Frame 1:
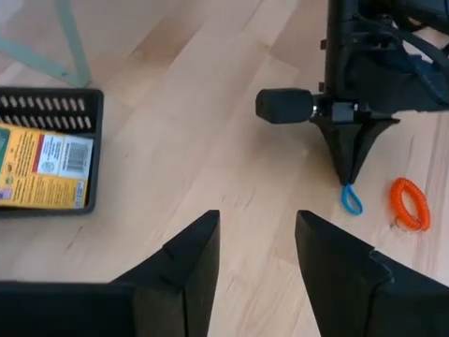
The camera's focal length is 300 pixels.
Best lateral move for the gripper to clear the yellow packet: right.
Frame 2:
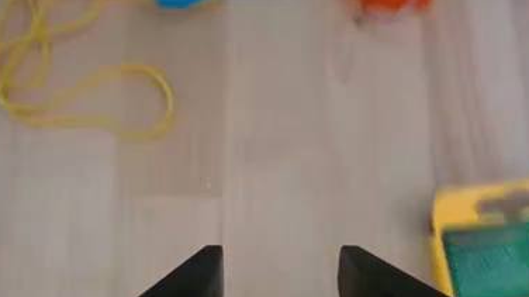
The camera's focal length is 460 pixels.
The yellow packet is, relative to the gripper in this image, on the right.
